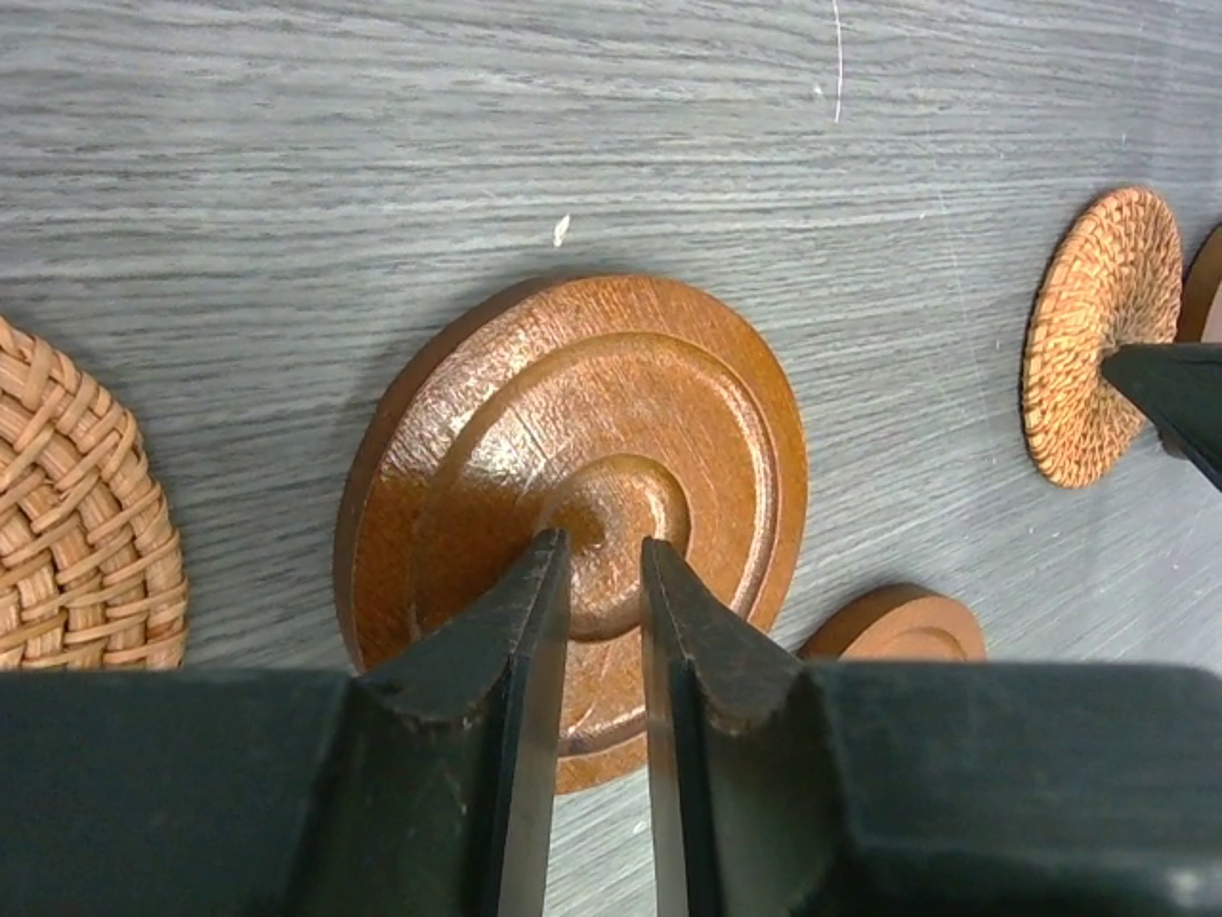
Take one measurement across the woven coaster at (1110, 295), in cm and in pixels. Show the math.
Real size ≈ 10.5 cm
Opposite edges: (1048, 476), (1151, 192)
Size in the image = sqrt((1151 - 1048)^2 + (476 - 192)^2) = 302 px
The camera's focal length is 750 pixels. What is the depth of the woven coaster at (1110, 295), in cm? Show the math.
Depth = focal length * real size / size in the image = 750 * 10.5 / 302 = 26.1 cm
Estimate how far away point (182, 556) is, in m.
0.116
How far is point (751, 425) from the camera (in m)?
0.164
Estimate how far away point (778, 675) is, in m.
0.078
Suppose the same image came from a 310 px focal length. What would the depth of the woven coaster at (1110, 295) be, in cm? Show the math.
Depth = focal length * real size / size in the image = 310 * 10.5 / 302 = 10.8 cm
